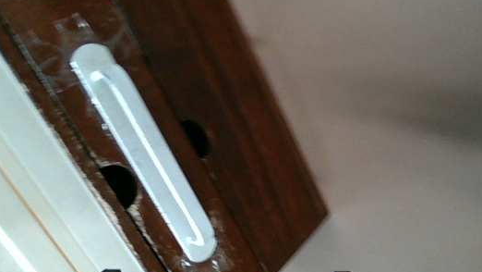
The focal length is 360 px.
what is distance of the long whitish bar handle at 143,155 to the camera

~11.9in.

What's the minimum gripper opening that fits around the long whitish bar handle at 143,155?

~1.3in.

